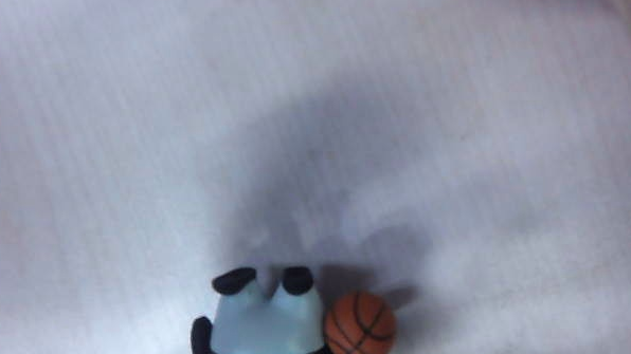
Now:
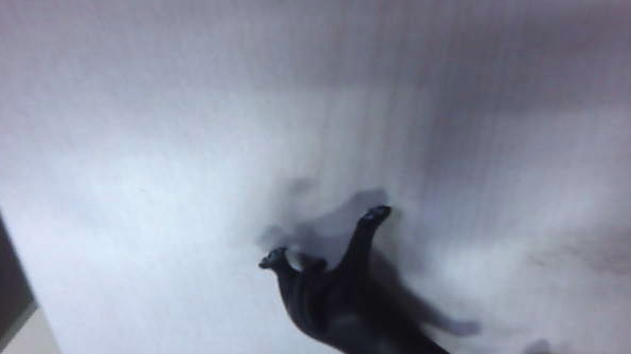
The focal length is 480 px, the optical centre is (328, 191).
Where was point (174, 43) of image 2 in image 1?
out of view
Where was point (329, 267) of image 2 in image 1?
out of view
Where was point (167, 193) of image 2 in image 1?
out of view
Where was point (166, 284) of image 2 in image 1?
out of view
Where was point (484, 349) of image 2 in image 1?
out of view
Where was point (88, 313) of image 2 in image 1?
out of view
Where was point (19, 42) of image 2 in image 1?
out of view
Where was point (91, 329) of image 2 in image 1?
out of view
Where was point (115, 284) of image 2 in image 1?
out of view
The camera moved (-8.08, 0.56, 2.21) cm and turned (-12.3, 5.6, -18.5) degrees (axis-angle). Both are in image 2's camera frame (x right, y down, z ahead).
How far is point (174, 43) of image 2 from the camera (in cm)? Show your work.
Match in image 1: out of view, so can't triangulate
Depth by eye: about 10.5 cm
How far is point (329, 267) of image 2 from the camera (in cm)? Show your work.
Match in image 1: out of view, so can't triangulate
Depth by eye: about 12.5 cm
